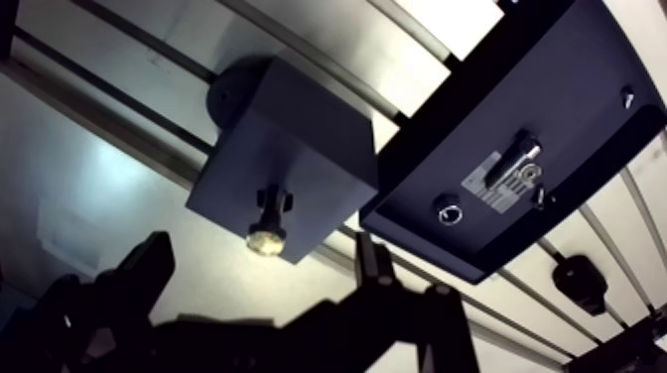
Find the real distance, not the image one, between pixel [454, 180] and the small metal pin located at [515, 159]. Answer in millimetres. Format: JSON

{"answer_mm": 46}

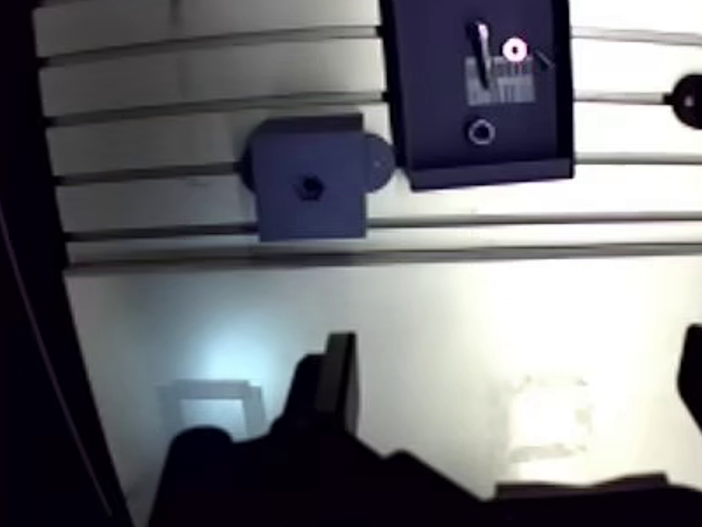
Find the real distance, not the image one, between the blue block located at [308, 188] and pixel [643, 69]. Answer in millimetres. Format: JSON

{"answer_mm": 275}

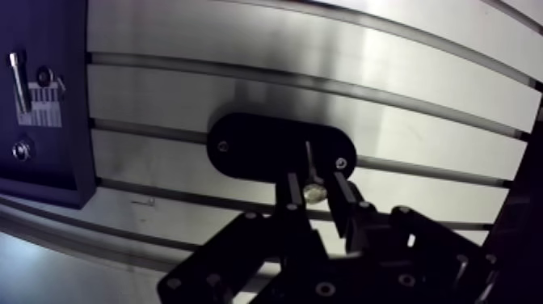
Find the real distance, not the image one, between the small silver bolt located at [309, 160] and the black oval plate located at [254, 145]. Answer in millimetres. Format: JSON

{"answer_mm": 38}

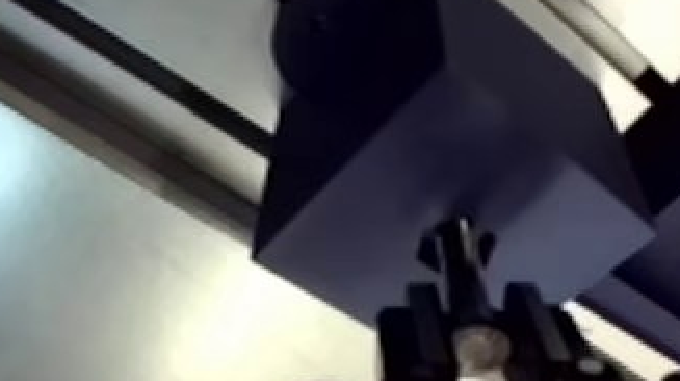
Find the real distance, not the image one, between pixel [539, 111] and pixel [82, 294]. Answer in millimetres. Format: JSON

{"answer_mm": 191}

